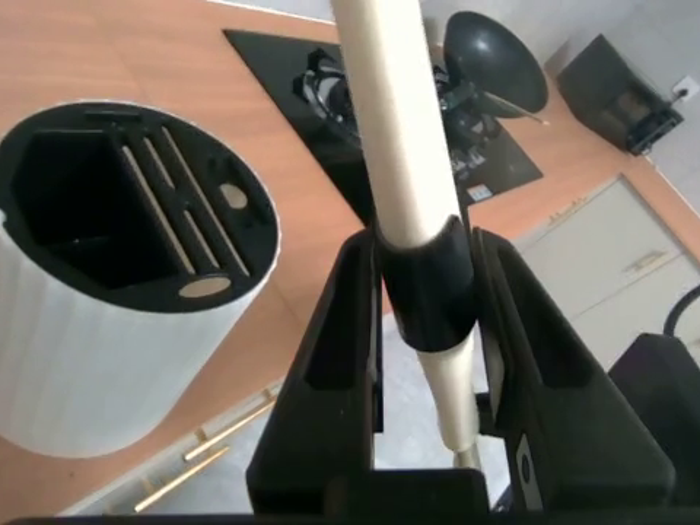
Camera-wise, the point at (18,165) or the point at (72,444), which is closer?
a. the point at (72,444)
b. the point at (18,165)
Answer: b.
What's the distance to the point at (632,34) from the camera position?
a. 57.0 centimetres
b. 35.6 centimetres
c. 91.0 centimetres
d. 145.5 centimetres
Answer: d.
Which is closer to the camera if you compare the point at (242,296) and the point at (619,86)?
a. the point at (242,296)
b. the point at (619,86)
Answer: a.
